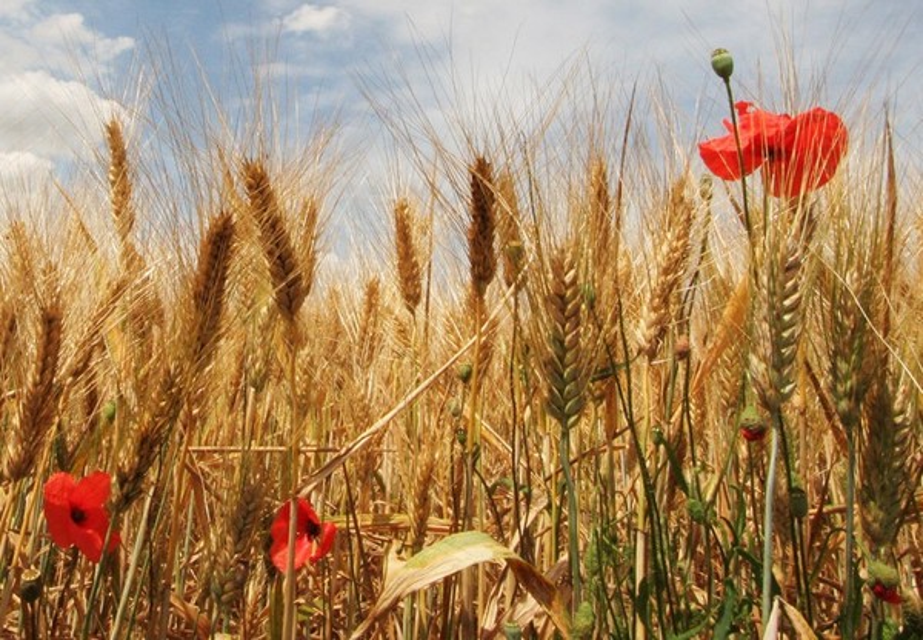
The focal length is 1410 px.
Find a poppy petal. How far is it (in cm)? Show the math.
Location: (806, 154)
Edge pixels: (774, 194), (837, 116)
Apparent size = √((837 - 774)² + (194 - 116)²) = 100 px
Physical size ≈ 4.0 cm
Depth = focal length × physical size / apparent size = 1410 × 4.0 / 100 = 56.4 cm
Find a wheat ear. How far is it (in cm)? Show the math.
Location: (668, 270)
Edge pixels: (648, 357), (685, 180)
Apparent size = √((685 - 648)² + (357 - 180)²) = 181 px
Physical size ≈ 7.8 cm
Depth = focal length × physical size / apparent size = 1410 × 7.8 / 181 = 60.8 cm
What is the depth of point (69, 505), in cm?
58.5
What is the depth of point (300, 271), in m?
0.593
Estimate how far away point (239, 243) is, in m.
0.600
